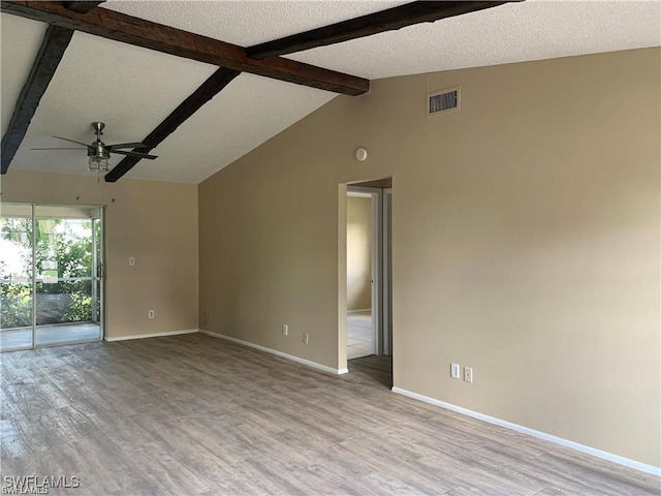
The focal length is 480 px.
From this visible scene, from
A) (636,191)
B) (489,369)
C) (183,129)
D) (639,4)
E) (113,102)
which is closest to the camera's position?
(639,4)

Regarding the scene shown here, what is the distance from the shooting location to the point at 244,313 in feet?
22.3

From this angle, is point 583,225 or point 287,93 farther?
point 287,93

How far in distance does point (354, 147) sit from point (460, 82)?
1.36 metres

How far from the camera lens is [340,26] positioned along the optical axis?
11.0 ft

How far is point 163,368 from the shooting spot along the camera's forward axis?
18.4 feet

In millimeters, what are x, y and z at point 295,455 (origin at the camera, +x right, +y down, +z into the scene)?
(-238, 1425, 3287)

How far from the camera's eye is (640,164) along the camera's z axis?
3027mm

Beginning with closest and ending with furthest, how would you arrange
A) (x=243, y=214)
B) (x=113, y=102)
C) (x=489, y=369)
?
1. (x=489, y=369)
2. (x=113, y=102)
3. (x=243, y=214)

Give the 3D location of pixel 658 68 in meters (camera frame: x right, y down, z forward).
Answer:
(2.02, -1.11, 2.95)

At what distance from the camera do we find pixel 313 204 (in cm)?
556

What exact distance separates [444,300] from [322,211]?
73.7 inches

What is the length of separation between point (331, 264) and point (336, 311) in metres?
0.53

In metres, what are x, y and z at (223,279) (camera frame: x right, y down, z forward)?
(-1.64, 0.48, 7.31)

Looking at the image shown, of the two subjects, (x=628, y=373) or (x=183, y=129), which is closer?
(x=628, y=373)

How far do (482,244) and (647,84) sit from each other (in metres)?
1.54

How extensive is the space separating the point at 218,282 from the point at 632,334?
18.8ft

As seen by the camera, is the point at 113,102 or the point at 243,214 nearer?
the point at 113,102

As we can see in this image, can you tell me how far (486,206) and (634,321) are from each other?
4.39 feet

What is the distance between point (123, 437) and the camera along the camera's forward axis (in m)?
3.59

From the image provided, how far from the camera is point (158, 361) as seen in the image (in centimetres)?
594

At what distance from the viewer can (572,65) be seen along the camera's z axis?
334 cm

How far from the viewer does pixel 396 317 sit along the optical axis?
4609 millimetres
